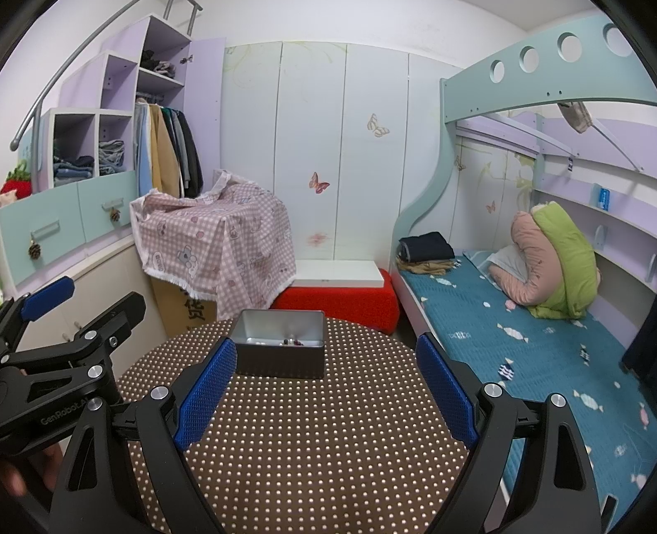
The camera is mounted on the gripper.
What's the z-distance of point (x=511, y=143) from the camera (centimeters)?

Maybe 133.8 centimeters.

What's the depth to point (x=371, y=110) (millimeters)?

Depth: 1349 millimeters.

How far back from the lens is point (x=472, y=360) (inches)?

Roughly 30.4 inches from the viewpoint.

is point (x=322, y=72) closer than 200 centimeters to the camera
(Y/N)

Y

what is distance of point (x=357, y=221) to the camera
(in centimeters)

It's 162.8 centimeters away.

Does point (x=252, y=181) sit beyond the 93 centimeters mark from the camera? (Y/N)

Y

